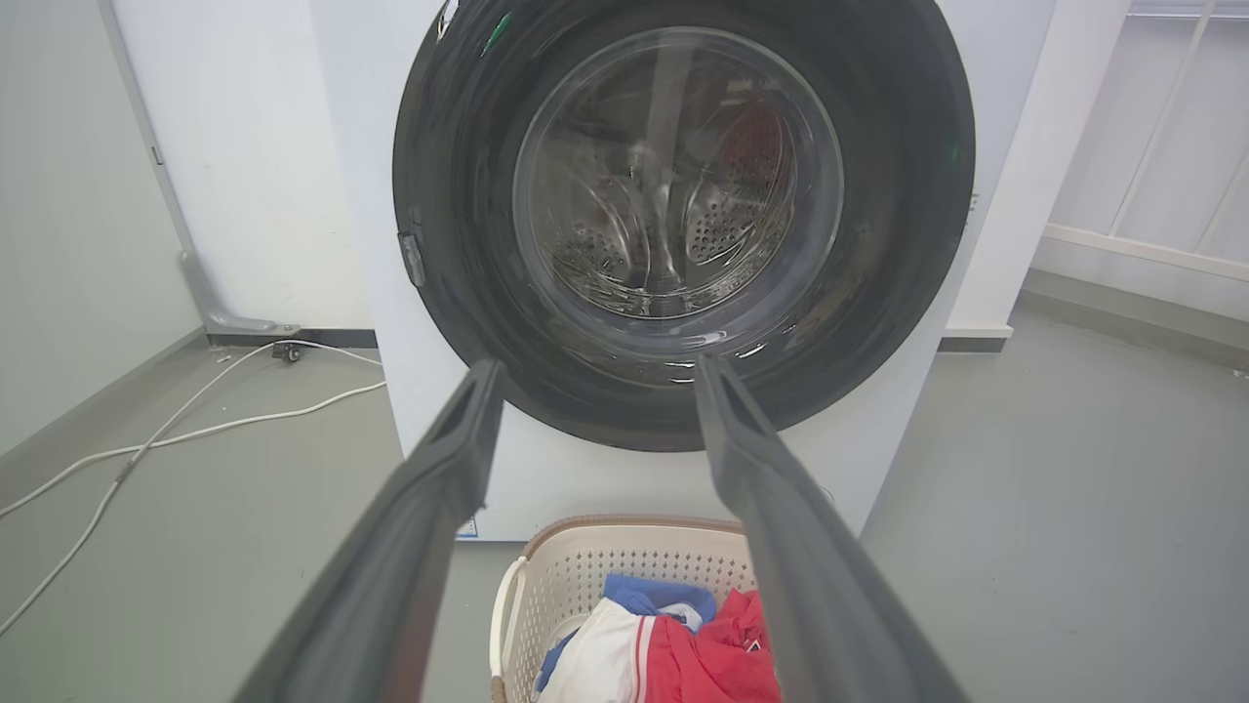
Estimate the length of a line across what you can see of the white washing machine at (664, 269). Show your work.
Actual span ≈ 59.0 cm
Edge pixels: (366, 269), (964, 269)
Span in the image = 964 - 366 = 598 px
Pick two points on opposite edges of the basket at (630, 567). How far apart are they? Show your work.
Actual span ≈ 26.7 cm
Edge pixels: (490, 639), (720, 522)
Span in the image = √((720 - 490)² + (639 - 522)²) = 258 px
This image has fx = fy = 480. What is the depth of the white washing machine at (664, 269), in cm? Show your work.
Depth = focal length × actual span / span in the image = 480 × 59.0 / 598 = 47.4 cm
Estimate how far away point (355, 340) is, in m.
1.162
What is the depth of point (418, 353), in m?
0.511
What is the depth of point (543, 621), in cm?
52.7
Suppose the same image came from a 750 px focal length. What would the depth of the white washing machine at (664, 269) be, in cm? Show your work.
Depth = focal length × actual span / span in the image = 750 × 59.0 / 598 = 74.0 cm
